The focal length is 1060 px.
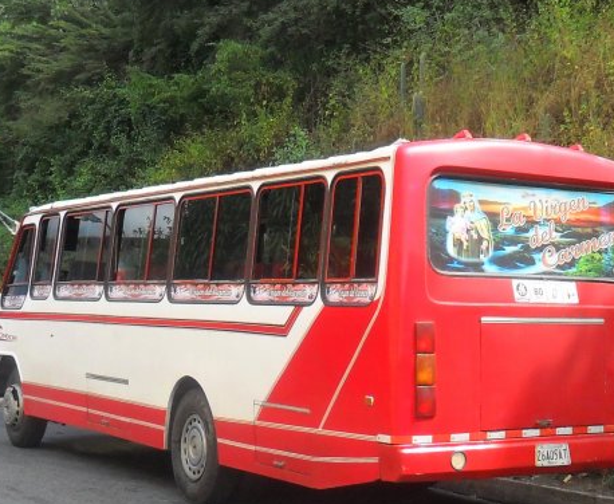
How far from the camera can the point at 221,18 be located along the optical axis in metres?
21.0

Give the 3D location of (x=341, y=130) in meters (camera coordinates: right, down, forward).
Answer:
(0.54, -1.90, 16.61)

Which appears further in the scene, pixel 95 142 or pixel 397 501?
pixel 95 142

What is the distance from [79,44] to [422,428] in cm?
2099

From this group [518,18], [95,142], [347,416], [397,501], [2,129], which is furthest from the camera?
[2,129]

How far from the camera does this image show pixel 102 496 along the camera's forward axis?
951 cm

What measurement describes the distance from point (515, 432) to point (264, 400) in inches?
79.9

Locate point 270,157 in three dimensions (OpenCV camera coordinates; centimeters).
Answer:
(-62, -160, 1799)

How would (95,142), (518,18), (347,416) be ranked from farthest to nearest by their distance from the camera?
(95,142) → (518,18) → (347,416)

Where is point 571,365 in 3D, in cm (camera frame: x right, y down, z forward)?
(188, 80, 749)

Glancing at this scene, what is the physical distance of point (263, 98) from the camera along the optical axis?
62.8ft

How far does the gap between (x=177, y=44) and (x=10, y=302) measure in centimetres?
1156

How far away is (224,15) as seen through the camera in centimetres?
2107

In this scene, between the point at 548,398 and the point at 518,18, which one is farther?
the point at 518,18

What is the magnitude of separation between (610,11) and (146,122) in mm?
11288

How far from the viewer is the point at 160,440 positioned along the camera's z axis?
9.68 meters

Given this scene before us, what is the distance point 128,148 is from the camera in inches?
902

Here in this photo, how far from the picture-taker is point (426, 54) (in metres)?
15.9

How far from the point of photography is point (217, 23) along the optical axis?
829 inches

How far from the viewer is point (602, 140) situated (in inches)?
449

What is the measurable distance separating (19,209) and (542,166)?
20373 mm

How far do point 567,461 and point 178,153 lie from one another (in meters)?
14.1

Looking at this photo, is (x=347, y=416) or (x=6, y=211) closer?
(x=347, y=416)
